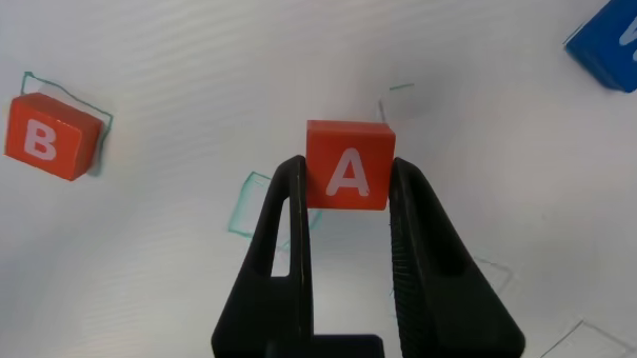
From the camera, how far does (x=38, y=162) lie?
15.4cm

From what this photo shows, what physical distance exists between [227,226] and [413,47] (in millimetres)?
129

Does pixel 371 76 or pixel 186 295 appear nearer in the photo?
pixel 371 76

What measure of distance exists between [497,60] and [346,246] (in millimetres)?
118

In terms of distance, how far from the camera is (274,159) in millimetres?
170

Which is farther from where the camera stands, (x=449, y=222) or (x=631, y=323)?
(x=631, y=323)

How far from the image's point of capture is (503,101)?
0.158 metres

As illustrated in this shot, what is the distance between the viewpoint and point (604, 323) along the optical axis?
0.720ft

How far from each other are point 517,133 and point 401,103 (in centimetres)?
5.9

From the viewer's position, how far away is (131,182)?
0.574ft

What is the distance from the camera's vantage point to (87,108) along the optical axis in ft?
0.520

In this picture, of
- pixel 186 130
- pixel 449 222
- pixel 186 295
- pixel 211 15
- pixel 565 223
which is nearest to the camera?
pixel 449 222

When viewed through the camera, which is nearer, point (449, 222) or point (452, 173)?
point (449, 222)

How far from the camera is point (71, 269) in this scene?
19.9 centimetres

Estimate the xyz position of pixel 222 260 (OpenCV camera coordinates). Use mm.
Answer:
(-56, 47, 197)

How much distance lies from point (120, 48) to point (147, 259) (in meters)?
0.116

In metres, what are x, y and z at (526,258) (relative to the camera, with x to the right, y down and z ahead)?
(0.121, 0.046, 0.197)

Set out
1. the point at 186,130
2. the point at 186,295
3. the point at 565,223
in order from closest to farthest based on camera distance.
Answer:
the point at 186,130, the point at 565,223, the point at 186,295

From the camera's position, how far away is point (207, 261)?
0.646ft

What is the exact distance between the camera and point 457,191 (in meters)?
0.178

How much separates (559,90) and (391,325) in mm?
163

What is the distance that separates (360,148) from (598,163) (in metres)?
0.138

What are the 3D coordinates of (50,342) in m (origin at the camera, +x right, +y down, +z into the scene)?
(-0.182, 0.111, 0.226)
